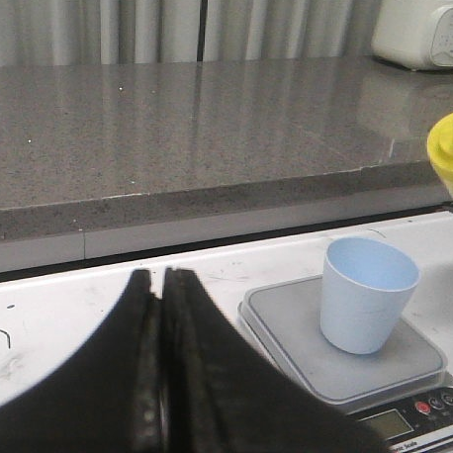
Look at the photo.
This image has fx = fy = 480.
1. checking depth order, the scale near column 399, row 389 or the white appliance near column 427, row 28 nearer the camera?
That's the scale.
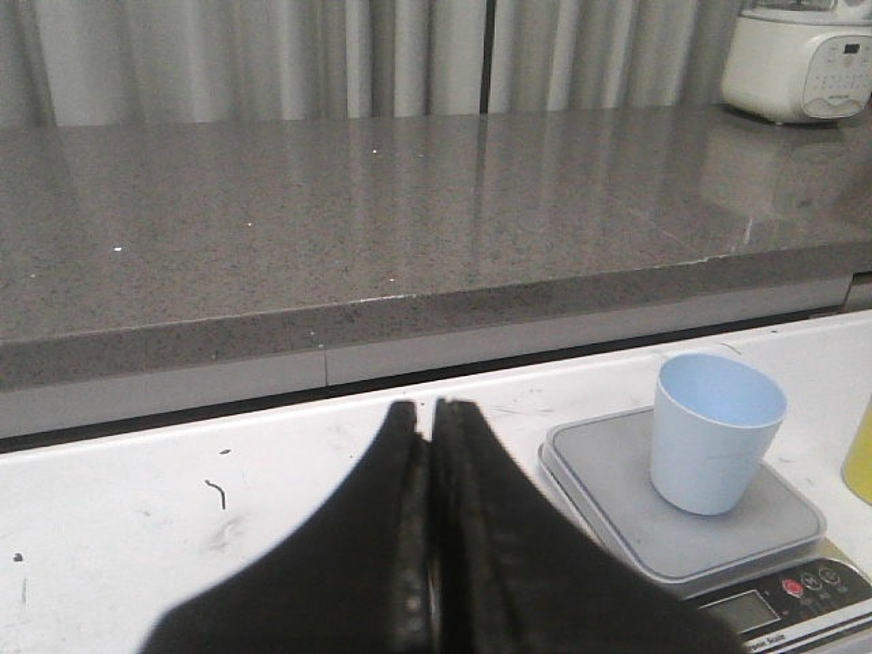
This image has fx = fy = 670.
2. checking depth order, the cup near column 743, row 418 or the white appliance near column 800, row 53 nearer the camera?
That's the cup.
